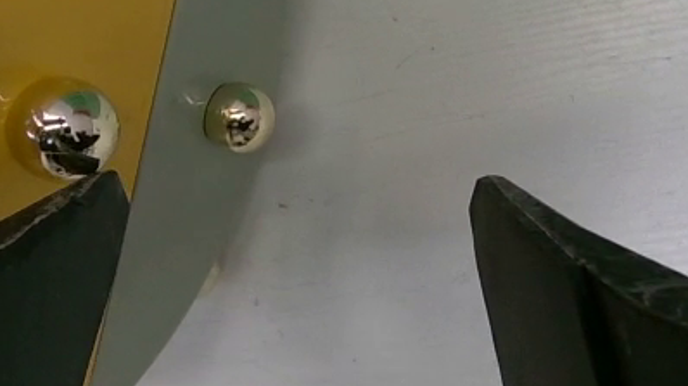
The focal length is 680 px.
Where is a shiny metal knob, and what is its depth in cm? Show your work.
Pixel: (237, 113)
Edge pixels: (209, 102), (271, 133)
Span in pixels = √((271 - 209)² + (133 - 102)²) = 69 px
Actual span ≈ 2.1 cm
Distance from the camera = focal length × actual span / span in pixels = 680 × 2.1 / 69 = 20.7 cm
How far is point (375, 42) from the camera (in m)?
0.262
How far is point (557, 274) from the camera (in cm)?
9.4
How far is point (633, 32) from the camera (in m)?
0.227
